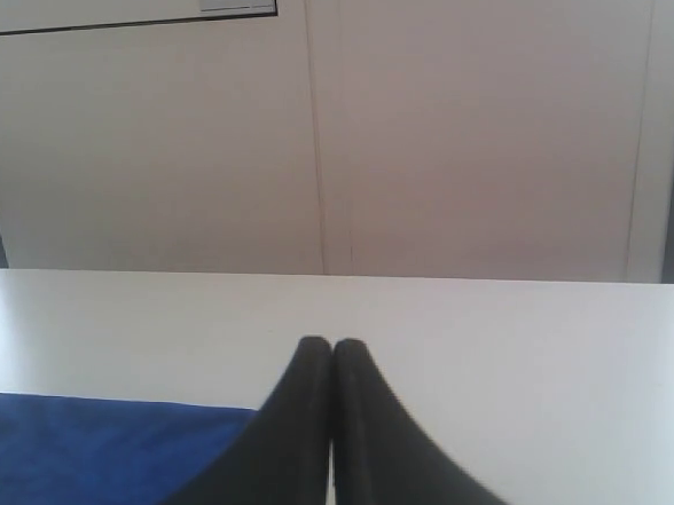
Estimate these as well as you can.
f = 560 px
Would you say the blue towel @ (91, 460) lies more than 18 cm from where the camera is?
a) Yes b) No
a)

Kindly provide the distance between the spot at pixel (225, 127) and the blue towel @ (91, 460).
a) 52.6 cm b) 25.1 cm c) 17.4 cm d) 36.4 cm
a)

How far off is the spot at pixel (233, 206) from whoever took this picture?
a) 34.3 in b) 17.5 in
a)

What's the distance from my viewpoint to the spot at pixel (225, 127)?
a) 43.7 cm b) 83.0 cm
b)

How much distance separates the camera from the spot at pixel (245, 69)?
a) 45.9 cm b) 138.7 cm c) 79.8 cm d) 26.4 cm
c)

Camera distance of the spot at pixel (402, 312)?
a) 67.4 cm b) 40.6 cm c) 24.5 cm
a)

